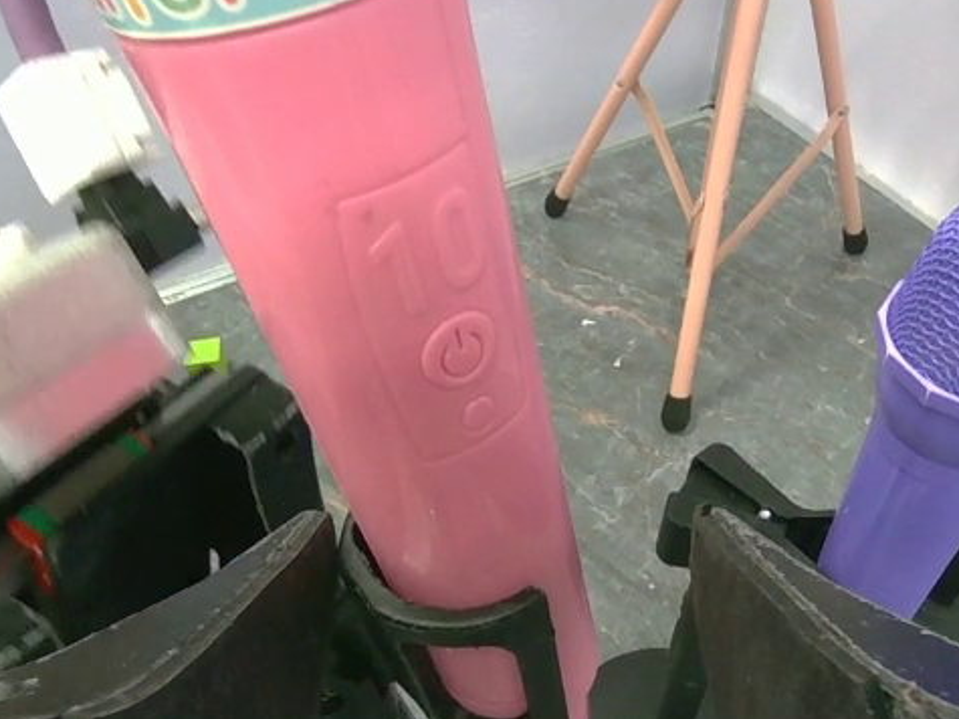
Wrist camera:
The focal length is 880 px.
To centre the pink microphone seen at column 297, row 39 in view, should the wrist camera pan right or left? left
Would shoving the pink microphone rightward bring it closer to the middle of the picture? yes
